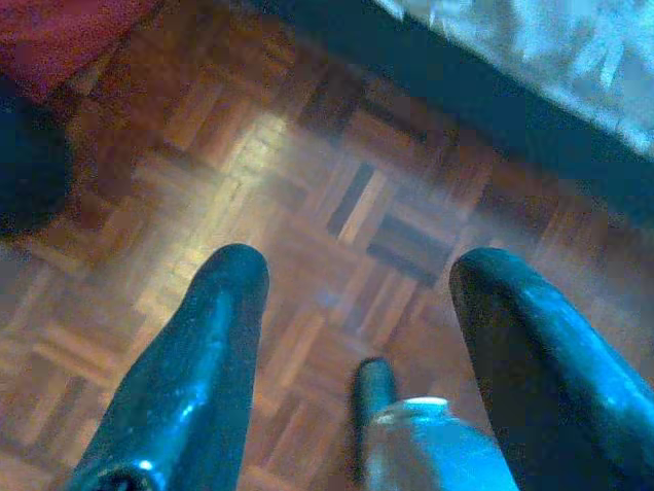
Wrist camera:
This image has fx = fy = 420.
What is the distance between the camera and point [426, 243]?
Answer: 67.2 centimetres
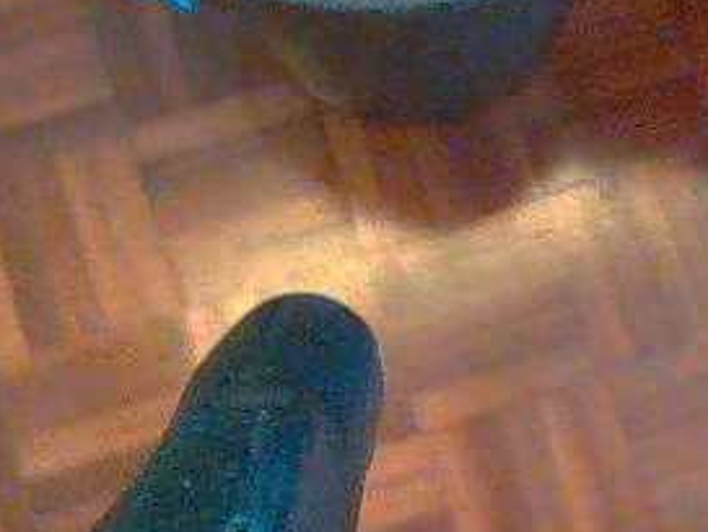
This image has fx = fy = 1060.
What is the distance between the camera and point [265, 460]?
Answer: 7.1 centimetres
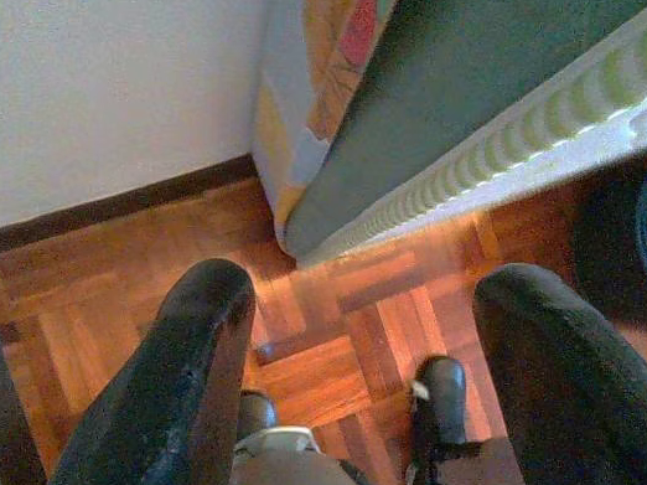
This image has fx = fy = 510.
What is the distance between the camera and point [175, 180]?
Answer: 64.8 centimetres
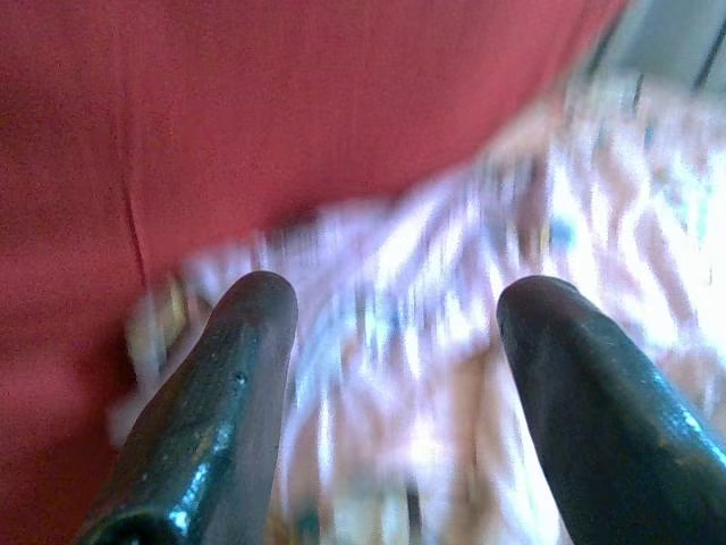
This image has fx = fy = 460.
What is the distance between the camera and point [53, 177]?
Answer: 23.4 centimetres
